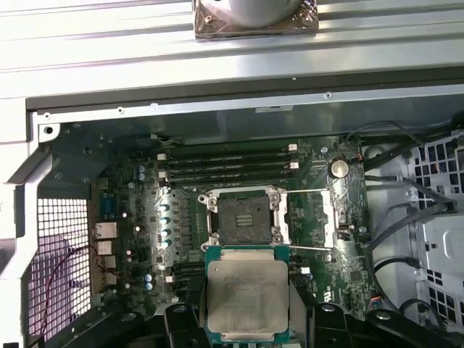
Query: Of the round coin battery seen at (338,169) and the chip seen at (246,293), which lies nearer to the camera?
A: the chip
B: the round coin battery
Result: A
Query: In this image, is the round coin battery seen at (338,169) narrower than 1 centimetre?
A: Yes
B: No
Result: B
